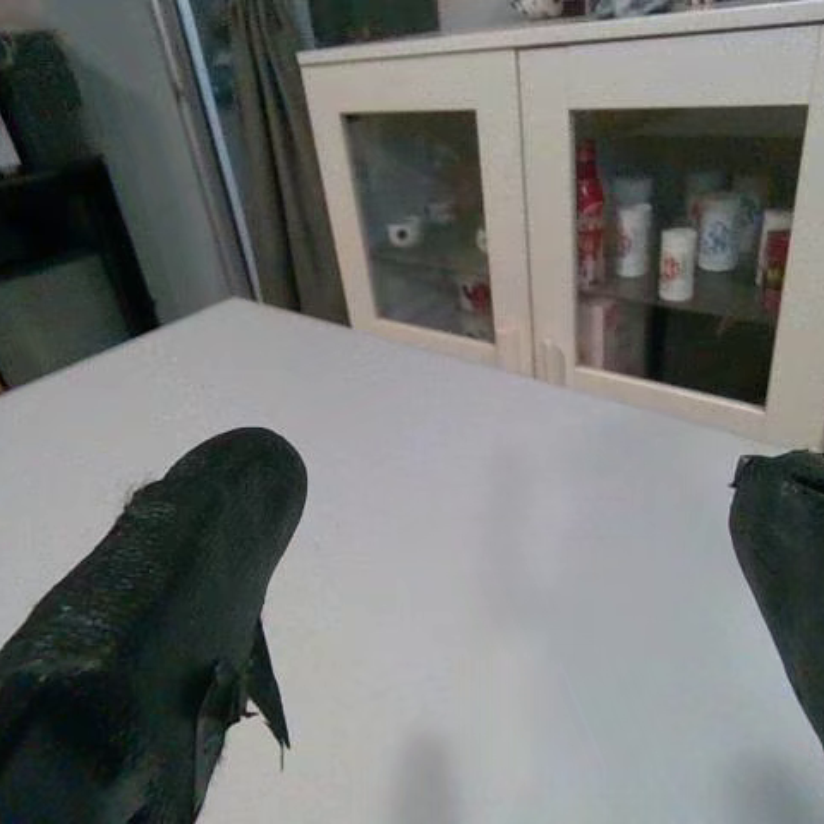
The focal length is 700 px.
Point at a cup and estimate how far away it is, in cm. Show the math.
Location: (678, 241)
Edge pixels: (675, 301), (679, 227)
Apparent size = √((679 − 675)² + (301 − 227)²) = 74 px
Actual size ≈ 8.4 cm
Distance = focal length × actual size / apparent size = 700 × 8.4 / 74 = 79.5 cm
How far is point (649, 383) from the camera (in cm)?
87.4
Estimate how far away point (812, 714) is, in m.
0.084
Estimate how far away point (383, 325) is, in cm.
107.4
